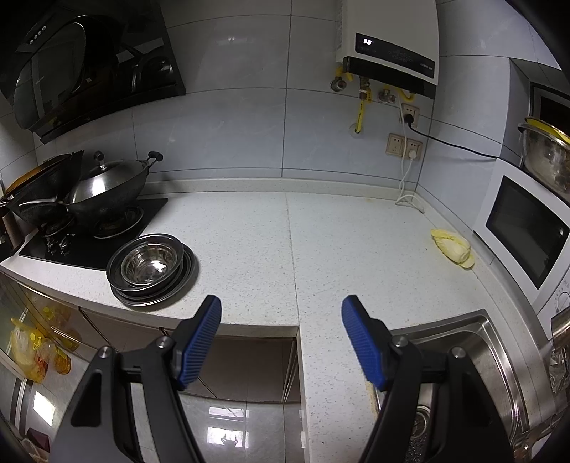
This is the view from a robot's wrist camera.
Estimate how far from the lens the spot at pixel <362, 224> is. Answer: 63.0 cm
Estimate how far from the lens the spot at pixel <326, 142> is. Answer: 70.1 cm
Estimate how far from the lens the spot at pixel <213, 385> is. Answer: 62.3 cm
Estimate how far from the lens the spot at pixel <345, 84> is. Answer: 52.6 cm
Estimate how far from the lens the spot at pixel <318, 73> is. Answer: 55.2 cm
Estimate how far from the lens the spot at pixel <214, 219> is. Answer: 61.3 cm
